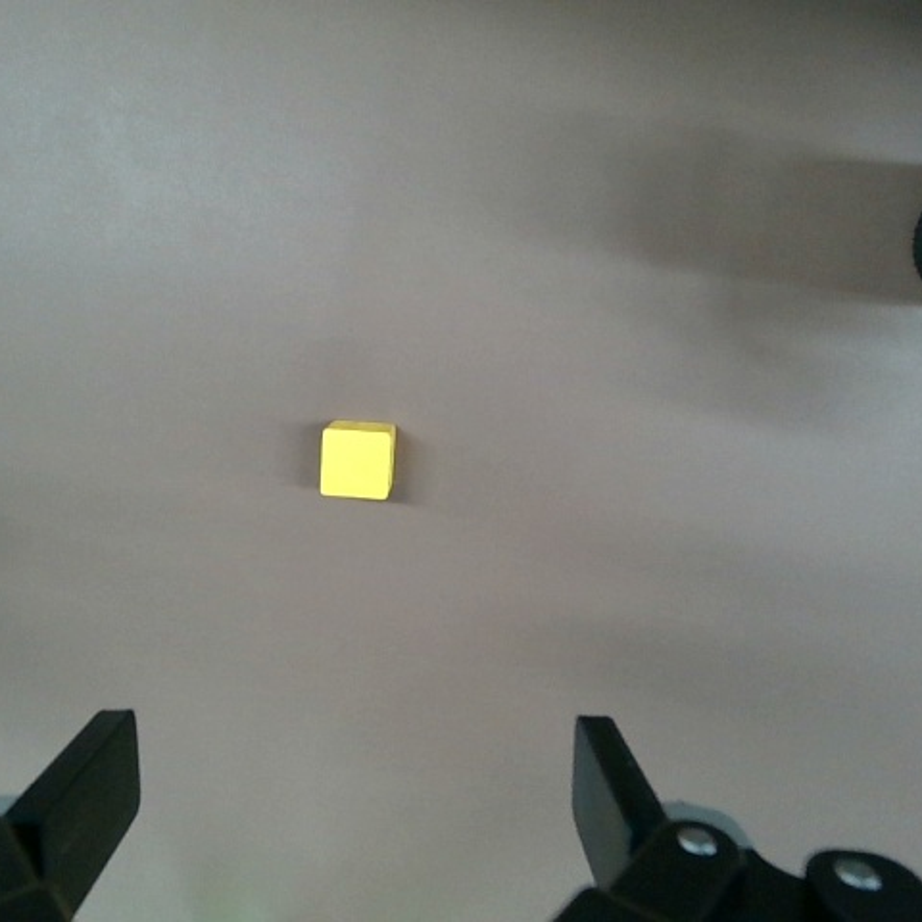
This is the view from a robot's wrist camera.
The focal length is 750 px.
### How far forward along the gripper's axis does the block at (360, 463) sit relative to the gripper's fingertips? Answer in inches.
Estimated 14.9 in.

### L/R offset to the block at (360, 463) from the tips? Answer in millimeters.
23 mm left to line up with the block at (360, 463).

